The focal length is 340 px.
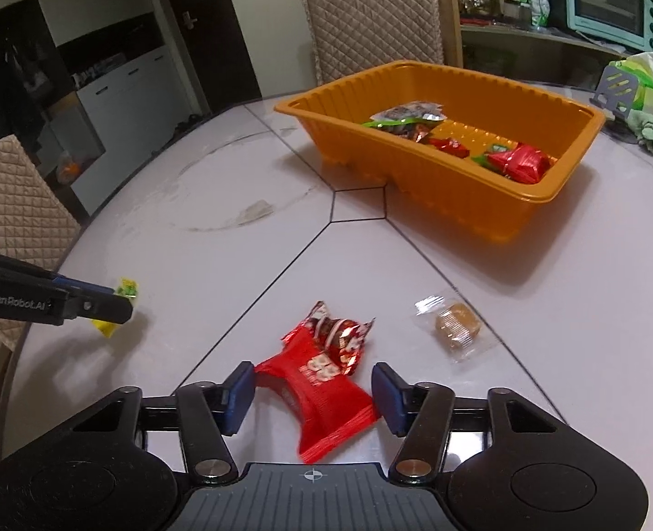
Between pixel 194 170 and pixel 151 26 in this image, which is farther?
pixel 151 26

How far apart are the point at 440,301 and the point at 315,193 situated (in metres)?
0.161

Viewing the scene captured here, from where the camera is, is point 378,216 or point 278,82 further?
point 278,82

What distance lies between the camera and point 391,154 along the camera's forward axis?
0.249 m

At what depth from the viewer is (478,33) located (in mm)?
1000

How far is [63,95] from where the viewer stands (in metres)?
1.533

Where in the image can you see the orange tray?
(519, 200)

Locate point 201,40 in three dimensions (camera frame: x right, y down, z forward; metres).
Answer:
(-1.075, -2.024, 2.404)

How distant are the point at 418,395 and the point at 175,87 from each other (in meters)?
3.199

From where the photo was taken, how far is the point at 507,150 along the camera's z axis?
0.842ft

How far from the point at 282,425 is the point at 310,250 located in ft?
0.437

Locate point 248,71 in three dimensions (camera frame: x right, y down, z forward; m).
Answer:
(-0.660, -1.698, 2.579)

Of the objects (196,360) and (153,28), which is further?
(153,28)

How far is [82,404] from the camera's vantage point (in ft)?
0.635

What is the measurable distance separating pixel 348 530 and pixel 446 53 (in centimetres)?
118.1

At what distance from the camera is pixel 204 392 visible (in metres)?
0.090

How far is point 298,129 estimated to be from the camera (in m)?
0.431

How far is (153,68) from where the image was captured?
220.1cm
